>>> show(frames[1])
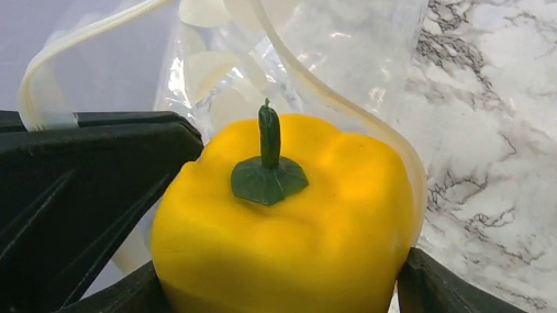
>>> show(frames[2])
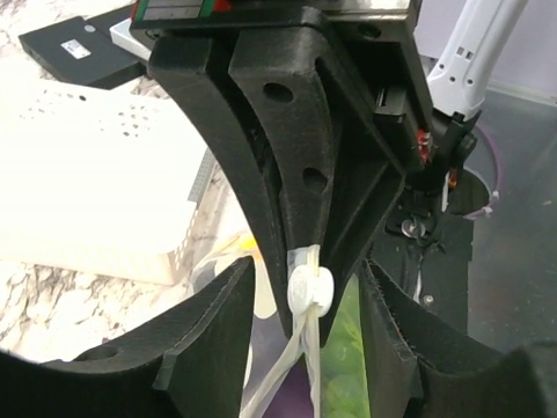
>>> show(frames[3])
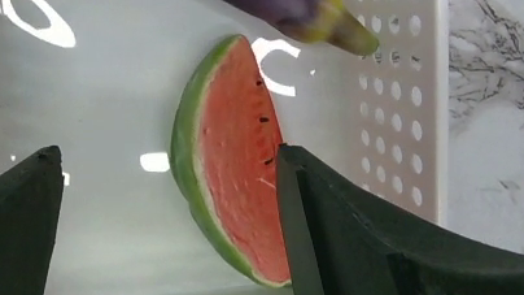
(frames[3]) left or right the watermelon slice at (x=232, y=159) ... right
